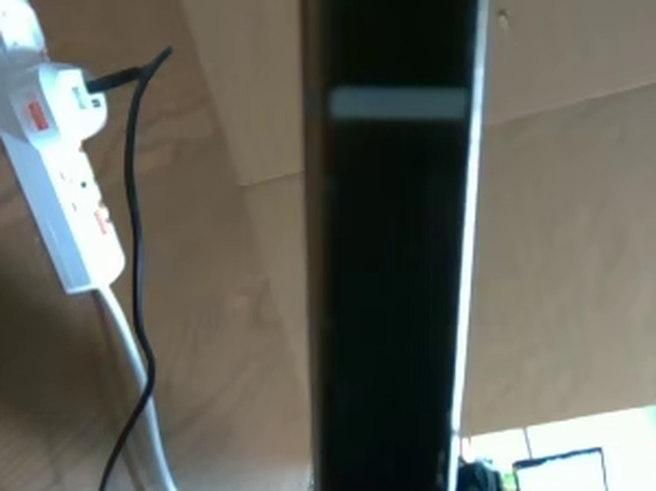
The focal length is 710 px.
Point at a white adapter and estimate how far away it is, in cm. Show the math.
Location: (49, 110)
Opposite edges: (7, 149), (105, 107)
Span in pixels = √((105 - 7)² + (149 - 107)²) = 107 px
Physical span ≈ 7.0 cm
Distance from the camera = focal length × physical span / span in pixels = 710 × 7.0 / 107 = 46.4 cm
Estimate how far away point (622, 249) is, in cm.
88.8
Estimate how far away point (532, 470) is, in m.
2.850
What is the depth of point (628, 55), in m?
0.815
